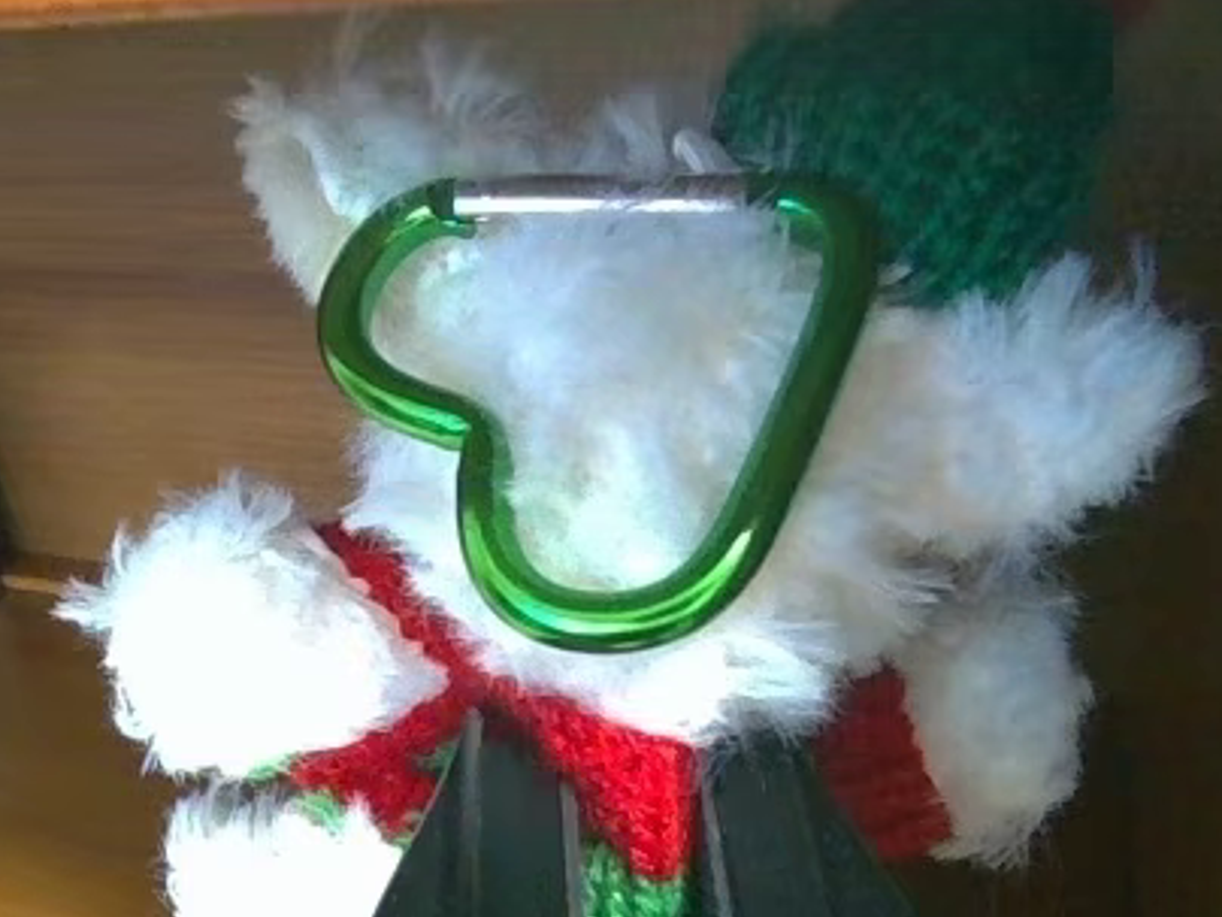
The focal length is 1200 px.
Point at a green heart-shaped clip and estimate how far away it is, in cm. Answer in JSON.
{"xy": [830, 219], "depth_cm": 8.4}
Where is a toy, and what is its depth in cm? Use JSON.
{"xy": [300, 664], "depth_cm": 9.9}
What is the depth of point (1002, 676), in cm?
9.8
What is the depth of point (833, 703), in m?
0.094
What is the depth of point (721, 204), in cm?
8.7
